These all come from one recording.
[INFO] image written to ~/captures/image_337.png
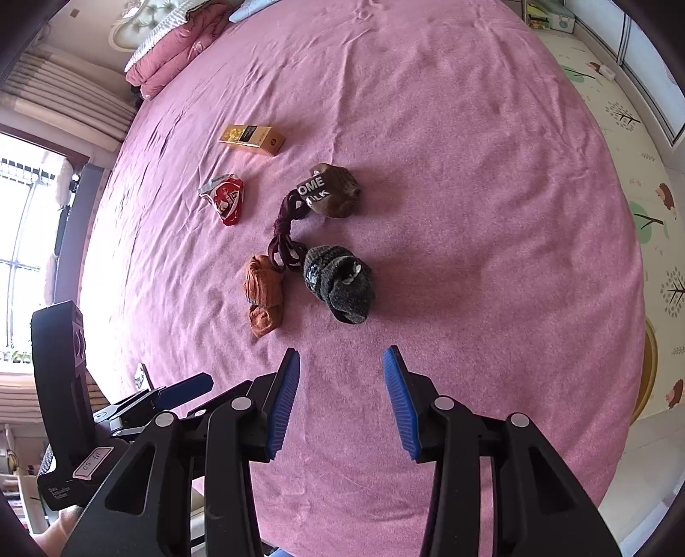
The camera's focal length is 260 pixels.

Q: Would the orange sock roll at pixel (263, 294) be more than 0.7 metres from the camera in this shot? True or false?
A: False.
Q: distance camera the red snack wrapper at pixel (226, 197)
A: ~0.353 metres.
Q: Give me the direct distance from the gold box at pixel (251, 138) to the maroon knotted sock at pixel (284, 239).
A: ~0.193 metres.
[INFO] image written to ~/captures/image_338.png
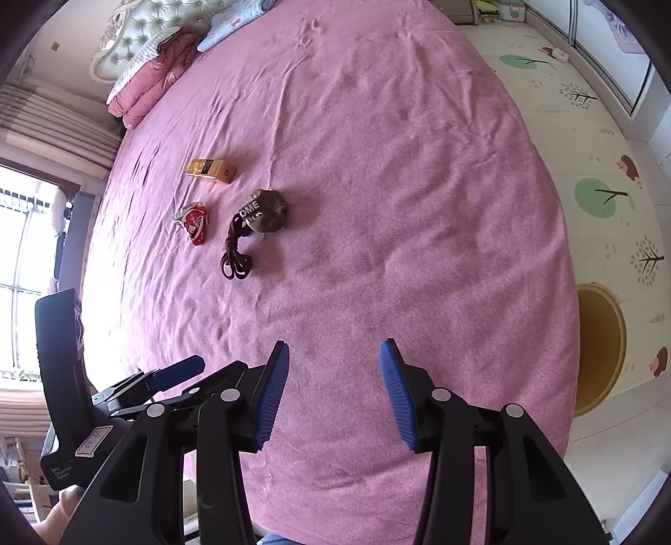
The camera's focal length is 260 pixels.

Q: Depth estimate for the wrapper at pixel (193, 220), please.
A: ~0.414 metres.
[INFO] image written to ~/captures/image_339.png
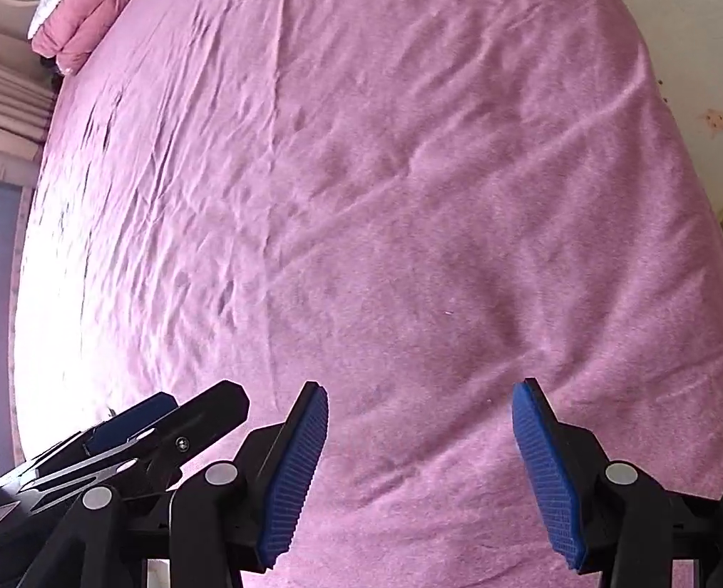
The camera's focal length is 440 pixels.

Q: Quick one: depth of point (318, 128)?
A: ~0.436 metres.
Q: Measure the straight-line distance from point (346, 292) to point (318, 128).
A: ~0.183 metres.
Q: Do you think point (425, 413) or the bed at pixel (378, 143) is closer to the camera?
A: Point (425, 413).
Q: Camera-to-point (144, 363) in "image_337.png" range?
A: ~0.454 metres.
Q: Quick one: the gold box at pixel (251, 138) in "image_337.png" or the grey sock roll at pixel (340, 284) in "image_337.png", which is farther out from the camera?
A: The gold box.
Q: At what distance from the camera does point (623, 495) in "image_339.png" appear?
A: ~0.065 metres.
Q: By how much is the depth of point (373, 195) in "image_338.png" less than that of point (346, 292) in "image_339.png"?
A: 0.089 metres.
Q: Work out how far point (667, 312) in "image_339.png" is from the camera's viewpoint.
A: ~0.230 metres.
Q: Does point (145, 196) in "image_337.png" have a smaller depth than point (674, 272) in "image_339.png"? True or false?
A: False.
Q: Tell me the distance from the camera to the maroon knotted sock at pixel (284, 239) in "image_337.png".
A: ~0.281 metres.
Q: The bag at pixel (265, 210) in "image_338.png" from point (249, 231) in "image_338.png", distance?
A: ~0.049 metres.
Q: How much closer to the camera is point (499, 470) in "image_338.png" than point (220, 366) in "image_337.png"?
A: 0.289 metres.
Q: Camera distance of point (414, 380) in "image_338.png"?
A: ~0.089 metres.
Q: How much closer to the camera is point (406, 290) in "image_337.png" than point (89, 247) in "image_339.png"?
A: 0.577 metres.
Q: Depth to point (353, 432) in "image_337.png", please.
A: ~0.240 metres.
